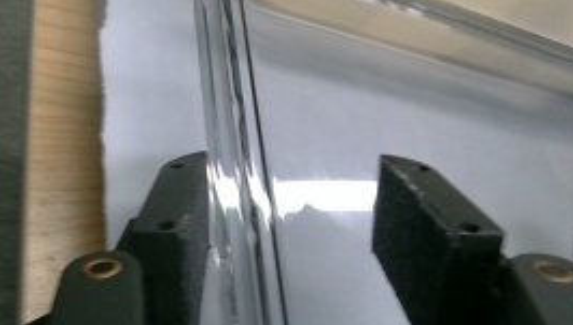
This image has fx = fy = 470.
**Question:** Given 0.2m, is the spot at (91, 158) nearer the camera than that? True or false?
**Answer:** true

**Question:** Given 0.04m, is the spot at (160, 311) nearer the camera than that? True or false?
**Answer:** false

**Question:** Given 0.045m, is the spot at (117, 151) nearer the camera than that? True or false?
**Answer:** false

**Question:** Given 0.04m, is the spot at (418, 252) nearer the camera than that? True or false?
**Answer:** false

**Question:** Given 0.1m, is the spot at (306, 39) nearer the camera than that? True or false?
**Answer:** false

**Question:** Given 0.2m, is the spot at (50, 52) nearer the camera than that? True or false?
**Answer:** true

